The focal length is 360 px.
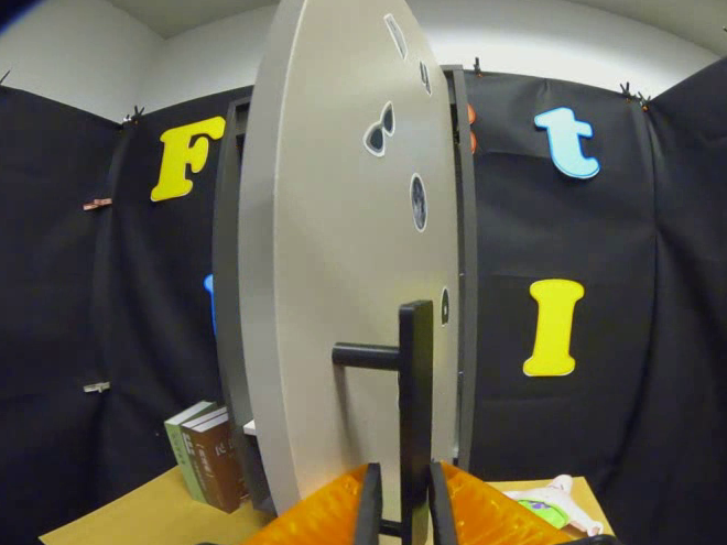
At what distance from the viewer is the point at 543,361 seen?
0.828 meters

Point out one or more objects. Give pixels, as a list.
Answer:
- wooden table (141, 540)
- grey cabinet door (340, 264)
- black vertical bar handle (415, 396)

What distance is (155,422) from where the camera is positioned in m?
0.924

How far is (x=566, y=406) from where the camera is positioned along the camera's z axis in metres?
0.812

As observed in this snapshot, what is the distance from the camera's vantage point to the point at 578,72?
0.808 meters

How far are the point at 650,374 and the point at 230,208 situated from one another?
1.113 m

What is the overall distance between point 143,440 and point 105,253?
2.309 ft

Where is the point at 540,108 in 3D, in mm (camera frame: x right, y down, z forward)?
(465, -542, 821)

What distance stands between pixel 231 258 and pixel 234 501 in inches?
23.14

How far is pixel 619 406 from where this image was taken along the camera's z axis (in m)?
0.779

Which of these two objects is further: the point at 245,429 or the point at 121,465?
the point at 121,465

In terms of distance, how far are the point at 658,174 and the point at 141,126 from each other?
1617 mm

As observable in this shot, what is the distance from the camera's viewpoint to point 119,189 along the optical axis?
0.968m

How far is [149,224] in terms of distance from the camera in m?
0.938

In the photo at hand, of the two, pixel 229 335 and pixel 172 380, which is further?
pixel 172 380

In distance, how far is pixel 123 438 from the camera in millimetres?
902

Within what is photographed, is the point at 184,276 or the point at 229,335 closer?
the point at 229,335

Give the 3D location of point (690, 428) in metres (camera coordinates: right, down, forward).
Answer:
(0.836, 0.437, 0.552)
